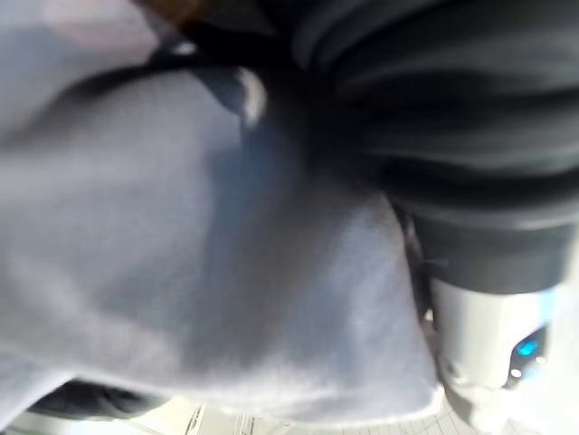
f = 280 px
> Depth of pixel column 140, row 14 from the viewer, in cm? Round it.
7 cm
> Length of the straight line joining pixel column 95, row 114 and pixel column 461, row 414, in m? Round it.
0.12 m
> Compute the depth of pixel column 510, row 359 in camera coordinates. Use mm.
67 mm
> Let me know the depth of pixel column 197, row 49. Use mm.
74 mm
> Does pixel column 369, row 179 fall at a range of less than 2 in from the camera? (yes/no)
no
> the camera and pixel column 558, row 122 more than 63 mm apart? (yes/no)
no
